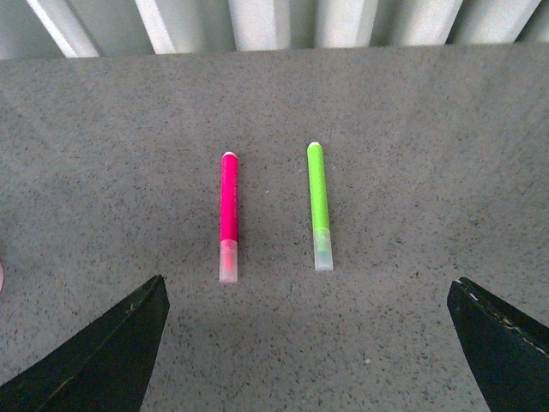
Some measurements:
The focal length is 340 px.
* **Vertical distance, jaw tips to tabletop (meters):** 0.188
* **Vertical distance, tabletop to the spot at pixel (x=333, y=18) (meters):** 0.034
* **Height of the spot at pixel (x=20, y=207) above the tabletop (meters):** 0.000
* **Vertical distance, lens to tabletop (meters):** 0.287
